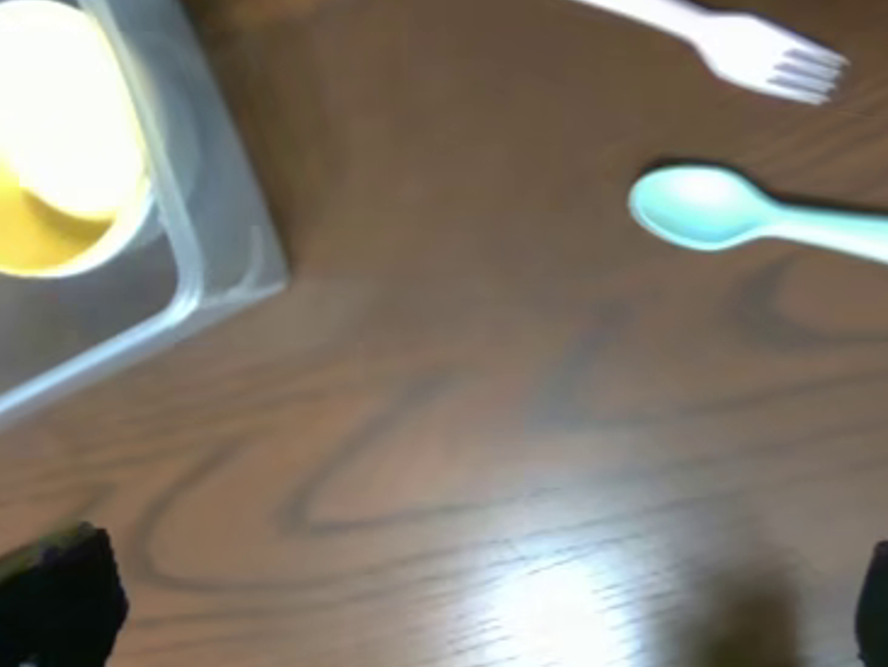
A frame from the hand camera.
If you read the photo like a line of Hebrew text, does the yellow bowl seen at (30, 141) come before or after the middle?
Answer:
After
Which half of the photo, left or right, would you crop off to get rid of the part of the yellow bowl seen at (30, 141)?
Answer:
Left
